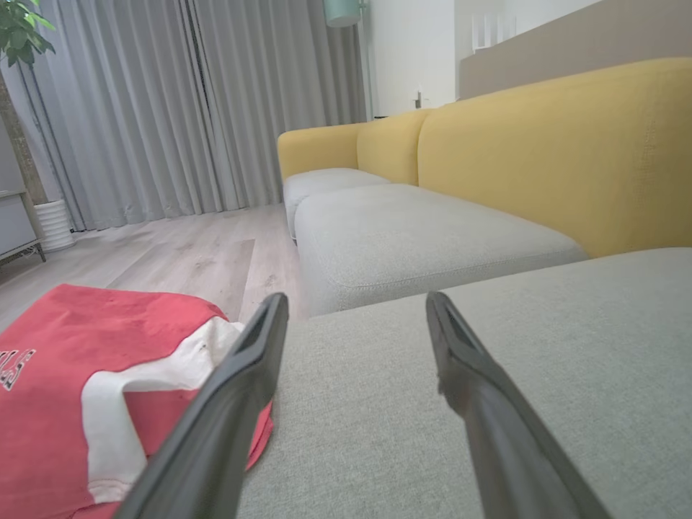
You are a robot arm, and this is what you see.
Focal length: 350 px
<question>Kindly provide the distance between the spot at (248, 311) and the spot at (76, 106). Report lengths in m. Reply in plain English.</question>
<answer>That's roughly 3.07 m.</answer>
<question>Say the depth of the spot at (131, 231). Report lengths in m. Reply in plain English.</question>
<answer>Looks like 3.09 m.</answer>
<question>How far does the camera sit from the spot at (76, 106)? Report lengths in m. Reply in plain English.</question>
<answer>3.12 m, roughly.</answer>
